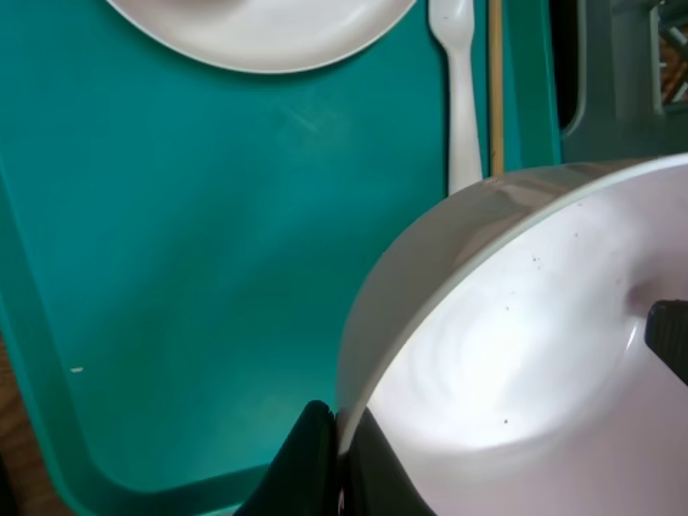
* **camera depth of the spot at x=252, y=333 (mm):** 258
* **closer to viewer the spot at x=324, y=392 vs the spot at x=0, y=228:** spot at x=0, y=228
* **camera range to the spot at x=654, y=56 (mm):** 208
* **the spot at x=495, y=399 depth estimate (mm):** 134
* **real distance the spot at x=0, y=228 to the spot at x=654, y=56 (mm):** 313
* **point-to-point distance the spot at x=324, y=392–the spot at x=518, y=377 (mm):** 157
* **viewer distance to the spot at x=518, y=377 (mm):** 133
